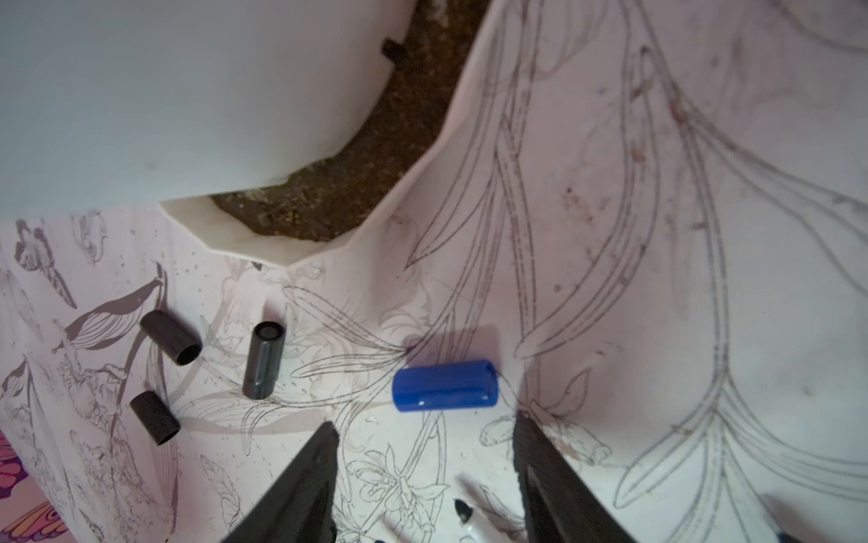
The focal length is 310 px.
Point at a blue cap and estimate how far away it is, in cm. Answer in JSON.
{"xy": [443, 385], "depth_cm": 10.1}
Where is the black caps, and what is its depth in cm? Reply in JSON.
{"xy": [172, 338], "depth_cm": 16.6}
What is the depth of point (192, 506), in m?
0.243
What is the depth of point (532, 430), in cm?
8.5
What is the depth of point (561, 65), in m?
0.073
